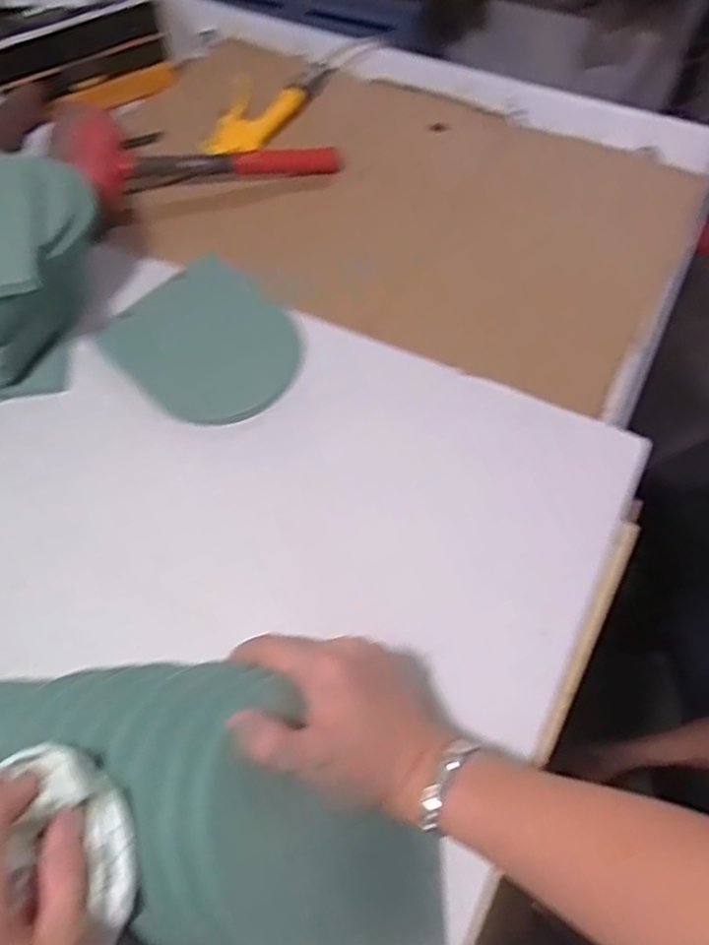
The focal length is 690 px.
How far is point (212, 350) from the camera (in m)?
0.628
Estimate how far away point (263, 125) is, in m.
0.816
